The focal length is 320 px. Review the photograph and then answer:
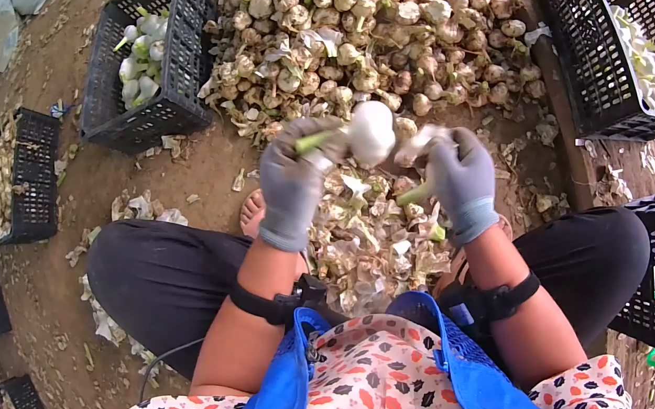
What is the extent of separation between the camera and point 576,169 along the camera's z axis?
1.947 ft

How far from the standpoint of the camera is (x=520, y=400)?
16.7 cm

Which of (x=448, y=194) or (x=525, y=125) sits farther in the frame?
(x=525, y=125)

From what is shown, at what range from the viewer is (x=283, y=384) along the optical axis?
214 mm

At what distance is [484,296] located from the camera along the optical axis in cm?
30.6

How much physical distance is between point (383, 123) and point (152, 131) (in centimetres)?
70.5

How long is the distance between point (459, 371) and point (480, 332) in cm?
16.2

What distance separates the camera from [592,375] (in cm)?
19.5

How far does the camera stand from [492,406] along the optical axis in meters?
0.163

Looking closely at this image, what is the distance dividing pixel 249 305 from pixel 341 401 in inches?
6.71

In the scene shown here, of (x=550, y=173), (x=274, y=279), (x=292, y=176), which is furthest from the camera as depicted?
(x=550, y=173)

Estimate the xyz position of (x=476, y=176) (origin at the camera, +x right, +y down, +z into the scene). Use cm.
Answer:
(15.3, -3.1, 31.0)

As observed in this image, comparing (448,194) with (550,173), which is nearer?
(448,194)

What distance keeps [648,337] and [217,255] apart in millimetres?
827

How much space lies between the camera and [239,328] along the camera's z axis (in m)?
0.318

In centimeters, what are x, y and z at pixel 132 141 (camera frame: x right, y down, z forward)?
(-55.6, -18.4, 78.1)

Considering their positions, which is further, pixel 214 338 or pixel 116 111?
pixel 116 111

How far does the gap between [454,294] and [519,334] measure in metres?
0.090

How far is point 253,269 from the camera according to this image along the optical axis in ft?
1.081

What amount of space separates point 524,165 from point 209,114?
81.1 cm

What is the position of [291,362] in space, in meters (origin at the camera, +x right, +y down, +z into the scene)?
(-0.032, 0.126, 0.237)

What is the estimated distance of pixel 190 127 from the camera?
785 mm

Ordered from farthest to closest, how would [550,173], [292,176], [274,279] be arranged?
[550,173]
[274,279]
[292,176]
